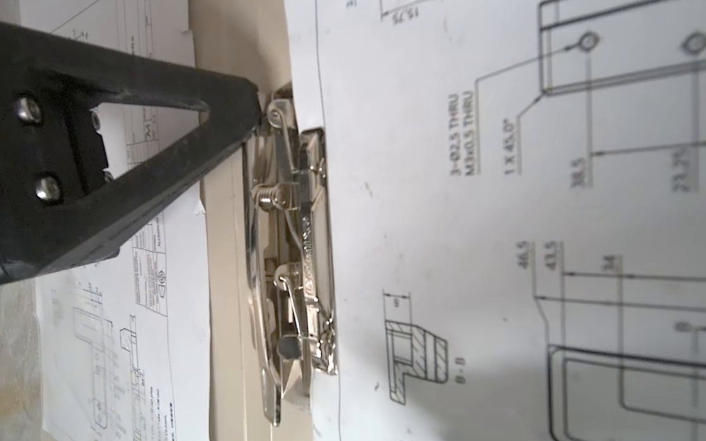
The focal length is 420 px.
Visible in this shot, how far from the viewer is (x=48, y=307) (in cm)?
28.7

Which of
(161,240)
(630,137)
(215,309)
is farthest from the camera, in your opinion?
(161,240)

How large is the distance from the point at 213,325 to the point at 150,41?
122mm

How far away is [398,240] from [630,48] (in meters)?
0.064

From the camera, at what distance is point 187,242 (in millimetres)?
180

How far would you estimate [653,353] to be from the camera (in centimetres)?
8.7

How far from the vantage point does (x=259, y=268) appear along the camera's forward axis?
14.6 centimetres

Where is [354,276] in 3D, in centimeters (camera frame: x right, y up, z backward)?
(0.0, -1.6, -12.8)

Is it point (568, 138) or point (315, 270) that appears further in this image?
point (315, 270)

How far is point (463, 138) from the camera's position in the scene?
0.105 meters

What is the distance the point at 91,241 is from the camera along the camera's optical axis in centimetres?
11.9

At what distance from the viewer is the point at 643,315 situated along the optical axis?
0.088 metres

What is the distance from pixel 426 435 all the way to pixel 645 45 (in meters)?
0.099

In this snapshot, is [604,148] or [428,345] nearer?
[604,148]

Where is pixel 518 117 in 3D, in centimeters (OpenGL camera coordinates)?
(3.6, 2.1, -9.8)

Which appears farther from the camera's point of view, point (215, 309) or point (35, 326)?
point (35, 326)

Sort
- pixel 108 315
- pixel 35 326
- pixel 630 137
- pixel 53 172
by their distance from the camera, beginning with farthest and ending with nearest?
pixel 35 326 > pixel 108 315 > pixel 53 172 > pixel 630 137

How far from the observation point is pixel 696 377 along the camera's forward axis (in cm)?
8.4

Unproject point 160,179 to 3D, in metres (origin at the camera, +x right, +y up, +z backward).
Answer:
(-0.058, 0.011, -0.124)

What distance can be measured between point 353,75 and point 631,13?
65 mm

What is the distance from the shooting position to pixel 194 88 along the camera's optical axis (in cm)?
12.8

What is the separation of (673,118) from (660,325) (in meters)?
0.037

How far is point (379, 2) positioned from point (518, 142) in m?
0.052
